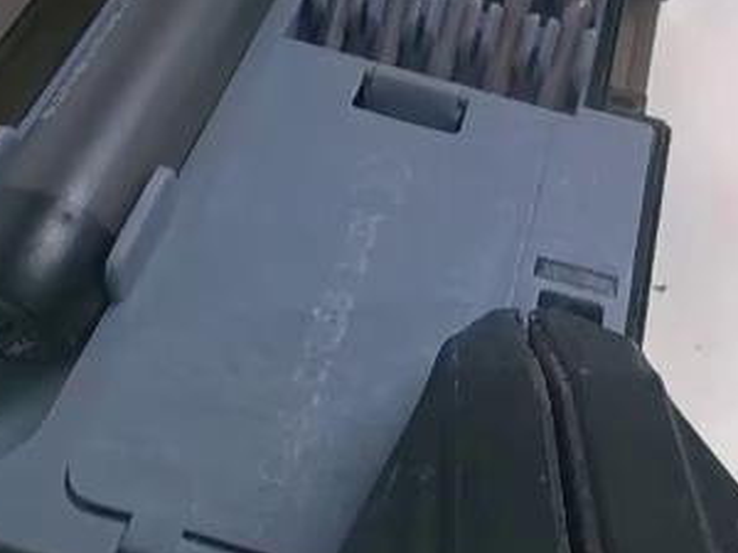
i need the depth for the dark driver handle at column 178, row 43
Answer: Approx. 0.114 m.
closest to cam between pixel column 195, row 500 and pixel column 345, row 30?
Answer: Pixel column 195, row 500.
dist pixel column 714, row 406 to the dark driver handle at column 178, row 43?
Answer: Approx. 0.079 m.
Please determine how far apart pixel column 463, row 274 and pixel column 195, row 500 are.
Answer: Approx. 0.039 m.
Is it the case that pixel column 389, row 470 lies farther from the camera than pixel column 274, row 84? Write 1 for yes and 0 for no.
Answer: 0
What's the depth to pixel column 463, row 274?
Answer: Approx. 0.110 m.
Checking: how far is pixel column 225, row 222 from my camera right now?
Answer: Approx. 0.107 m.
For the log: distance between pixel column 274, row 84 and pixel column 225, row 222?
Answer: Approx. 0.024 m.
